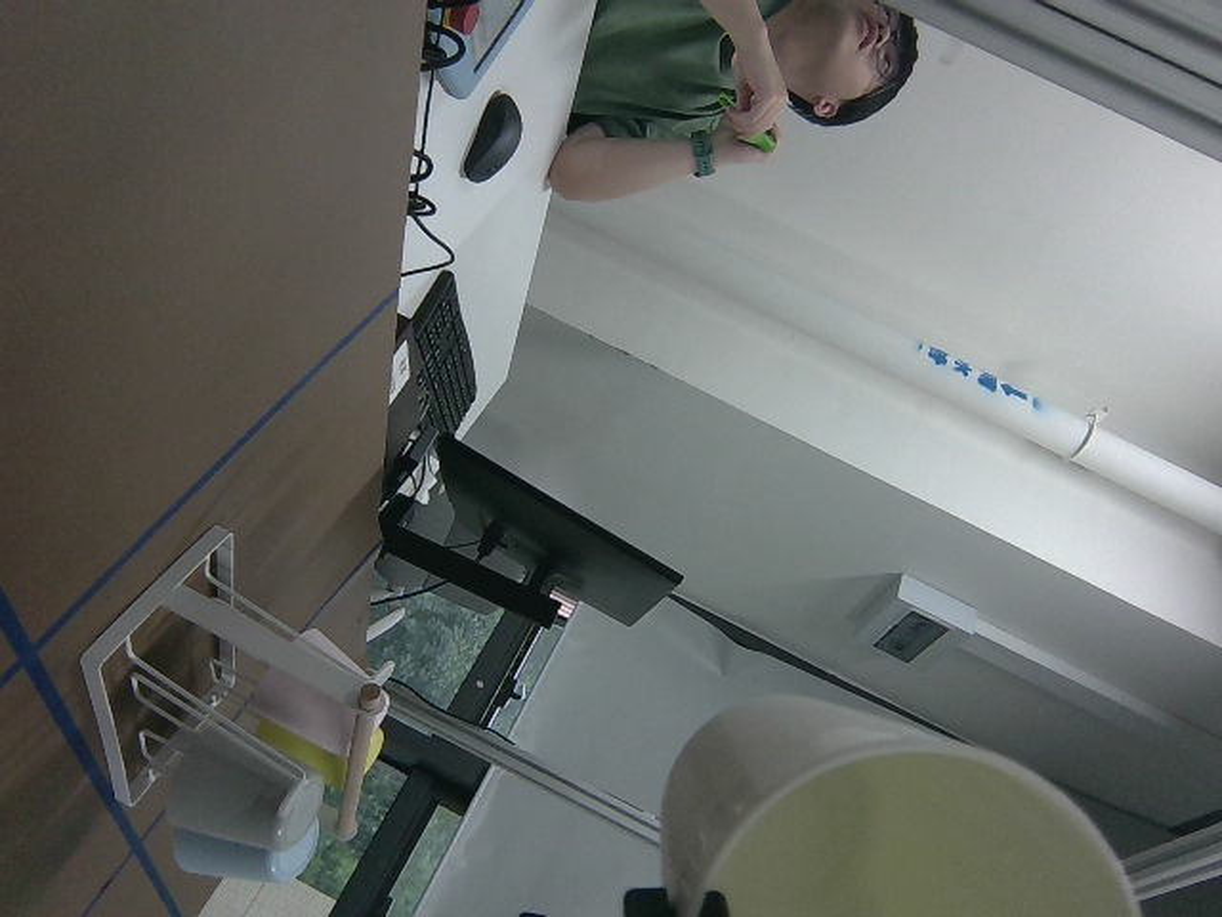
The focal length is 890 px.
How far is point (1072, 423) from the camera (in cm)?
243.1
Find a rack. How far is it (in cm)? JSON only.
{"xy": [184, 600], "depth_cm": 60.2}
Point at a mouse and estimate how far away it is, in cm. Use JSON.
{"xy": [499, 132], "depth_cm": 104.3}
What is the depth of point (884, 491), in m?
2.383
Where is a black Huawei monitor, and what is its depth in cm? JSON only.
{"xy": [569, 554], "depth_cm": 111.2}
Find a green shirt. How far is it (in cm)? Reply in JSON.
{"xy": [655, 67], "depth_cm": 136.0}
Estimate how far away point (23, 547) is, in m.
0.453
